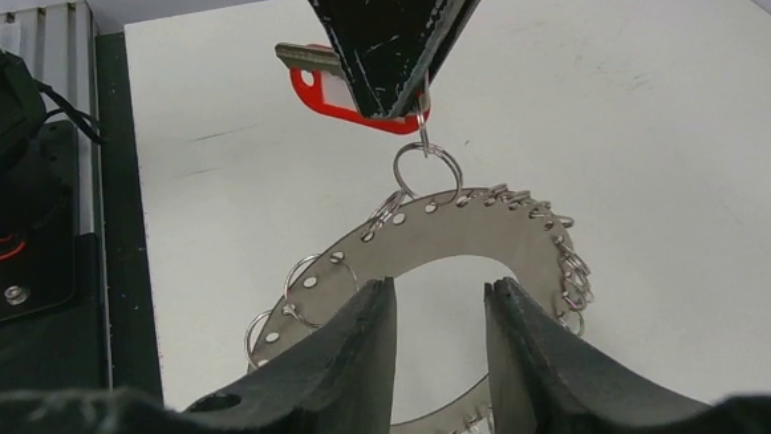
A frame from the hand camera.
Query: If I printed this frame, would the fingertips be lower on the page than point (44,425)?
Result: No.
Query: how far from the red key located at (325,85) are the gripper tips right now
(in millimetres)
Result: 75 mm.
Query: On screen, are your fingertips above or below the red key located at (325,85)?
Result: Below.
